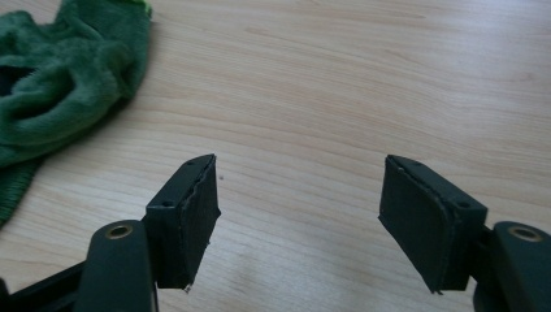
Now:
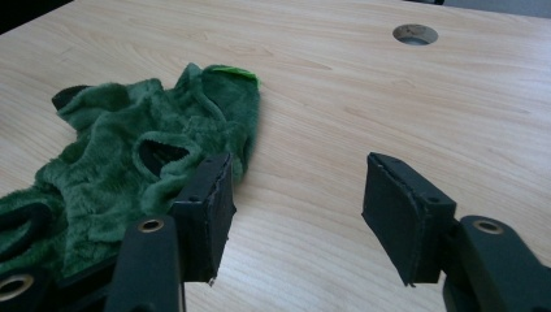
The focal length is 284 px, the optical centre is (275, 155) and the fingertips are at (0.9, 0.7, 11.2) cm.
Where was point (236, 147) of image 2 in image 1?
[106, 60]
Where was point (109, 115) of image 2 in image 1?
out of view
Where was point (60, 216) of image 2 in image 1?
out of view
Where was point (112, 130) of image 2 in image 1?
out of view
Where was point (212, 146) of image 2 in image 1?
[80, 62]
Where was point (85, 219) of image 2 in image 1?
out of view
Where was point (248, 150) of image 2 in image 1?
[134, 72]
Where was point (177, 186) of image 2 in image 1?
[26, 101]
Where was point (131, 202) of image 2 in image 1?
out of view
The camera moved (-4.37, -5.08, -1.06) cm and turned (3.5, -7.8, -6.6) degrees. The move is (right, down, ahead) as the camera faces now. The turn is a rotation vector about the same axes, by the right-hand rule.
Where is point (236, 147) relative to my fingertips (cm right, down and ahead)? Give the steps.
Match in image 1: (106, 60)
Lens distortion: small
With the camera's turn undone = (106, 60) rotated by (-3.5, 7.8, 6.6) degrees = (167, 69)
Parallax in y = 69 - 147 = -78 px
Pixels from centre = 69 - 155 = -86 px
Depth = (focal length * move down - pixels from centre * move ahead) / parallax = (284 * (-5.08) - (-86) * (-1.06)) / (-78) = (-1442.72 - 91.16) / (-78) = -1533.88 / (-78) = 19.7 cm
Right of the camera = (x - centre x) * depth / focal length = (236 - 275) * 19.7 / 284 = -2.7 cm
Down from the camera = (y - centre y) * depth / focal length = (147 - 155) * 19.7 / 284 = -0.6 cm
Offset = (right, down, depth) - fingertips = (-2.7, -0.6, 19.7) - (0.9, 0.7, 11.2) = (-3.6, -1.3, 8.5) cm
Between the fingers? no
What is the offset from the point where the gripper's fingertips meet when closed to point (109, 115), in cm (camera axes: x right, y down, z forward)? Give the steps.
Match in image 1: out of view, so can't triangulate
Depth by eye ~ 23.0 cm
Right of the camera = (x - centre x) * depth / focal length = (109 - 275) * 23.0 / 284 = -13.4 cm
Down from the camera = (y - centre y) * depth / focal length = (115 - 155) * 23.0 / 284 = -3.2 cm
Offset = (right, down, depth) - fingertips = (-13.4, -3.2, 23.0) - (0.9, 0.7, 11.2) = (-14.3, -3.9, 11.8) cm
Between the fingers? no
